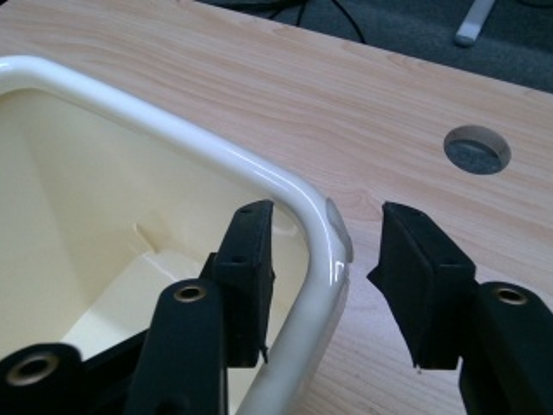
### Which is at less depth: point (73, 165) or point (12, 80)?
Point (12, 80)

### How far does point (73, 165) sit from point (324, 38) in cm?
27.9 cm

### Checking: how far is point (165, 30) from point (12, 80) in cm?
30.6 cm

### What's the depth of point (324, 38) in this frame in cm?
37.1 cm

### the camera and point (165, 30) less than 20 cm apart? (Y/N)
N

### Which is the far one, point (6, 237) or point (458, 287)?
Point (6, 237)

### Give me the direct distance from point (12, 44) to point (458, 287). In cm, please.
50.9 cm

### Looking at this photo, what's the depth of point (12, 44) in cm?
41.5 cm

